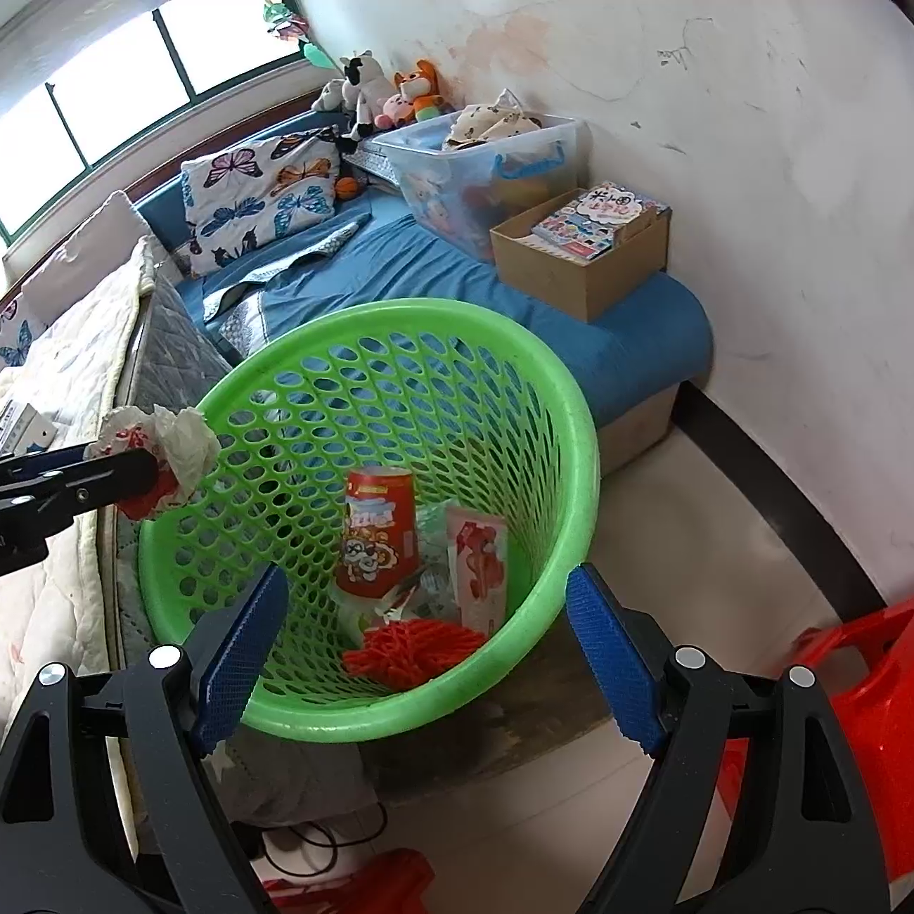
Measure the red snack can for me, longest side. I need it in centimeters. The longest side of the red snack can is approximately 10.8 cm.
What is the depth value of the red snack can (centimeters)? The camera sees the red snack can at a depth of 34.4 cm.
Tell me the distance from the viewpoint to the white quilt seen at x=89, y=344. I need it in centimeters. In this image, the depth of the white quilt is roughly 37.7 cm.
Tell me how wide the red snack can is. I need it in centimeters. A gripper closing on the red snack can needs an opening of about 5.9 cm.
